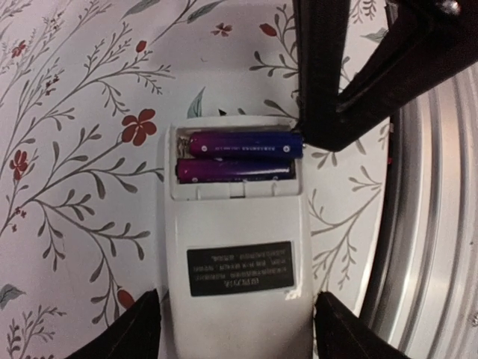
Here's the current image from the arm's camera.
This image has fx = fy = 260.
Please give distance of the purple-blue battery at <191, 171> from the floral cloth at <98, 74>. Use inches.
3.1in.

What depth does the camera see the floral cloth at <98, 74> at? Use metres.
0.114m.

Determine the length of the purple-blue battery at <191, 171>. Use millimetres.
43mm.

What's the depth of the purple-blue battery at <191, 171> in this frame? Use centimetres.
9.2cm.

